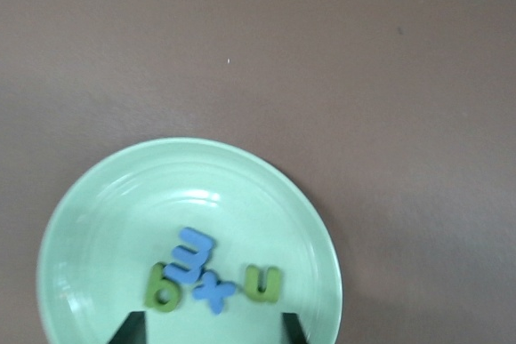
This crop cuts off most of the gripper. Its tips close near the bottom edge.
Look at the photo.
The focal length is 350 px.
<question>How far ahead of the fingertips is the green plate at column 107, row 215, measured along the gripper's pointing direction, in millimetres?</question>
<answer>80 mm</answer>
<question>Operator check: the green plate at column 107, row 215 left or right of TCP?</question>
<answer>left</answer>
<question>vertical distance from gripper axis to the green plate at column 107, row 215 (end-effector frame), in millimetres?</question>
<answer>52 mm up</answer>
